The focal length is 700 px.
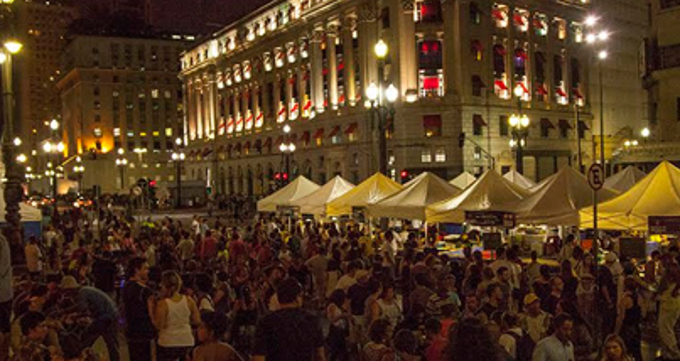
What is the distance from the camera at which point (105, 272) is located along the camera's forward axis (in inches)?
513

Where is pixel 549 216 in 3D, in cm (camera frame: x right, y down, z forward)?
(464, 80, 1529)

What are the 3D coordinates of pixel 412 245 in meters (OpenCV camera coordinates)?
(1.63, 1.46, 15.58)

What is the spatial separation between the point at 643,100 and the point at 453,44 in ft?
96.3

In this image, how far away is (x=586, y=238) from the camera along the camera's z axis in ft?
69.6

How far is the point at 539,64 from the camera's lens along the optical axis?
64.6 m

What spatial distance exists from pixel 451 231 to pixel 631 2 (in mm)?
56027

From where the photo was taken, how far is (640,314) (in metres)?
9.53

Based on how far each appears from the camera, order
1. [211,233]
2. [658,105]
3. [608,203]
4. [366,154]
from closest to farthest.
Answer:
1. [608,203]
2. [211,233]
3. [658,105]
4. [366,154]

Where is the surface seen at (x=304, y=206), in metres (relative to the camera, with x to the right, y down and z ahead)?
(-1.16, 0.87, 23.15)

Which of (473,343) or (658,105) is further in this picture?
(658,105)

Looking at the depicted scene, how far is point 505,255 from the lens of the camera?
14353 millimetres

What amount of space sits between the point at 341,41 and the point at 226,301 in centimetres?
5613

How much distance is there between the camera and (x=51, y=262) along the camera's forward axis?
17173 mm

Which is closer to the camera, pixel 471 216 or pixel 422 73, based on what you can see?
pixel 471 216

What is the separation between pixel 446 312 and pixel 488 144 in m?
52.9

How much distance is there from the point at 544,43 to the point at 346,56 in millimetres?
18505

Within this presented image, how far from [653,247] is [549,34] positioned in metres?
49.4

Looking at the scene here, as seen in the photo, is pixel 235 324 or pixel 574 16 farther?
pixel 574 16

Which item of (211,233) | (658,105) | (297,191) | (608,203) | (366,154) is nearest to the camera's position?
(608,203)

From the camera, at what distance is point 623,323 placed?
30.8ft

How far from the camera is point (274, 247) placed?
20592 mm

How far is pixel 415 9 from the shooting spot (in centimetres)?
5823
